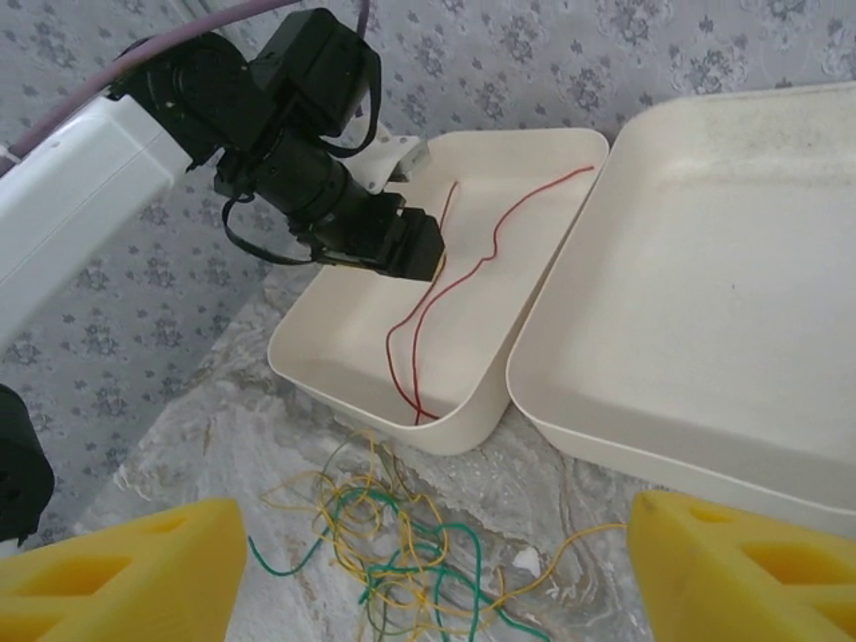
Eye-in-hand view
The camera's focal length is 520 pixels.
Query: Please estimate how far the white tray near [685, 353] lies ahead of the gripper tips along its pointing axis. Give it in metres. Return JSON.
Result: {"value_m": 0.30}
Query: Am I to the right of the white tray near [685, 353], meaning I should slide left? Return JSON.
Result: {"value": false}
